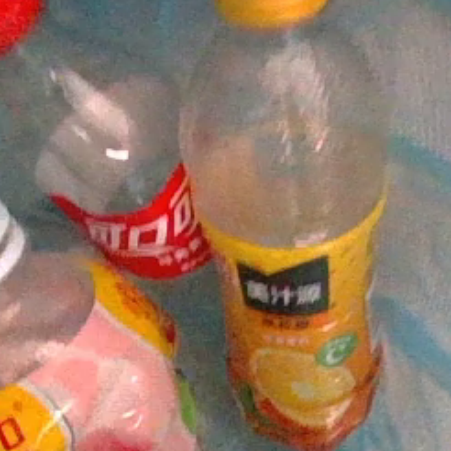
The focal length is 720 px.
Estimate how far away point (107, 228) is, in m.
0.246
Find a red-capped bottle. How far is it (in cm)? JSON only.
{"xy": [94, 109], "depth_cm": 23.0}
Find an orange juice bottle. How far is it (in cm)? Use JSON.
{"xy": [285, 131], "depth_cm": 19.8}
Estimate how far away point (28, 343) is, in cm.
16.6
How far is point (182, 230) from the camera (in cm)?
24.9
